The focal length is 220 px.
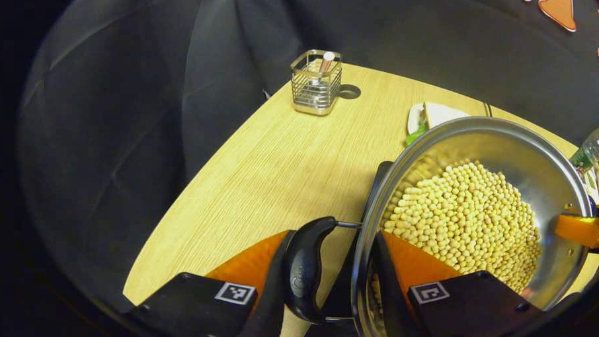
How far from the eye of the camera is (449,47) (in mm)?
326

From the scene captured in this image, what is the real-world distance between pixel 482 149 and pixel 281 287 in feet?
0.730

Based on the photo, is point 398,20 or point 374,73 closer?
point 398,20

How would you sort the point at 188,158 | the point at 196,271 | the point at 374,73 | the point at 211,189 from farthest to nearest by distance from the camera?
the point at 188,158, the point at 374,73, the point at 211,189, the point at 196,271

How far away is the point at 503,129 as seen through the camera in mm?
129

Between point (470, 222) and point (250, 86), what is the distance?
2.643ft

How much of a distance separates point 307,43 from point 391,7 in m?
0.303

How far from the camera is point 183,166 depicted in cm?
66.8

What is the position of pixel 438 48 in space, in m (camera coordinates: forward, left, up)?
(0.348, -0.330, 0.324)

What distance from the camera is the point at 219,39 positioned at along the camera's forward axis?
542 millimetres

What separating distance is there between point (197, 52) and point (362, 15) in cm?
50.7

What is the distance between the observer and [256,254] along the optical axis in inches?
4.44

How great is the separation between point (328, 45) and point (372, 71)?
0.530ft

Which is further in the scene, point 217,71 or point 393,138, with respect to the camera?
point 217,71

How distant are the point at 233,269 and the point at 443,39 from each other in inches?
22.97

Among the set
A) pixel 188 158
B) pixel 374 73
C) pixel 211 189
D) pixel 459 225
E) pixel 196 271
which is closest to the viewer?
pixel 459 225

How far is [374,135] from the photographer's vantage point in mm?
386

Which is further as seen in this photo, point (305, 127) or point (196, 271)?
point (305, 127)

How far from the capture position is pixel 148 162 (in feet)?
1.778

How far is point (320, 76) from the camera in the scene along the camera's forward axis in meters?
0.350

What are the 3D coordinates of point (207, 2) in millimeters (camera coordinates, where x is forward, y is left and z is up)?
(422, 329, 570)

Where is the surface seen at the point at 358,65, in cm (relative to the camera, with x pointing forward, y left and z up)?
(52.8, -16.6, 34.0)

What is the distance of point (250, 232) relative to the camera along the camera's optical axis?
30.2 centimetres
